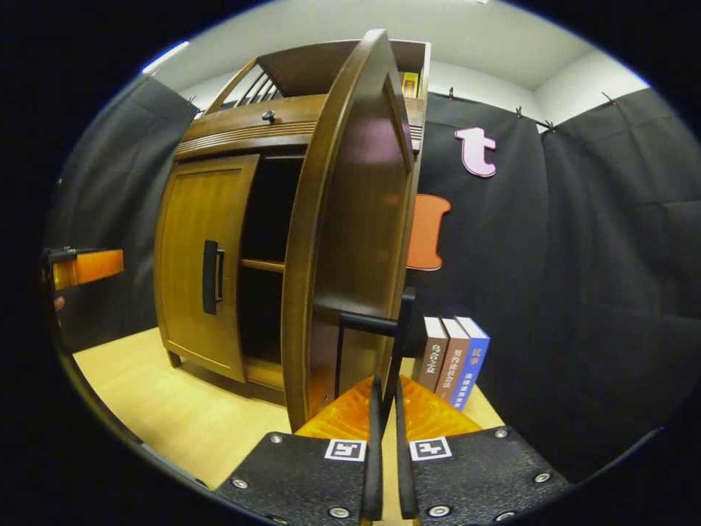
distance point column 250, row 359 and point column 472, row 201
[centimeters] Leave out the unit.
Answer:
97.8
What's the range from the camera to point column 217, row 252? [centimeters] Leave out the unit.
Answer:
39.6
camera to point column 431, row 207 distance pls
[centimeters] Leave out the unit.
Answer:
84.2
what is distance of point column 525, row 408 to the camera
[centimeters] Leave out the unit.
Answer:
71.8
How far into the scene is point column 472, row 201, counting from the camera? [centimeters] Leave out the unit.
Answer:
81.2
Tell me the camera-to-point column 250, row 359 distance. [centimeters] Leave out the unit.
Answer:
52.9
